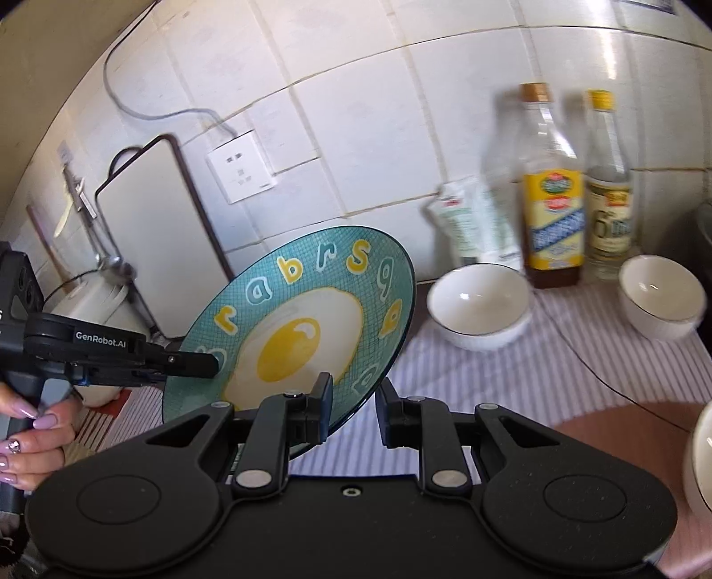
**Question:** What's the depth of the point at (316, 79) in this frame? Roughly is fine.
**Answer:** About 34 centimetres.

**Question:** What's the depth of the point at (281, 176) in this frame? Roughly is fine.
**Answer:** About 44 centimetres.

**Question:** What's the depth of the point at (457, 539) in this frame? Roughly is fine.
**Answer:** About 4 centimetres.

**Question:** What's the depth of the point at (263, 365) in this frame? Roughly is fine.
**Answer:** About 21 centimetres.

